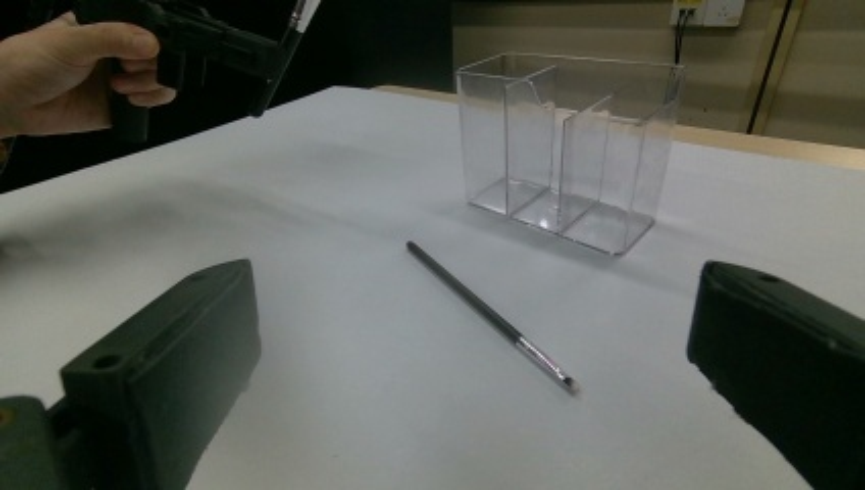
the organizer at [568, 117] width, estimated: 12.9 cm
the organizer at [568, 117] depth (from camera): 24.2 cm
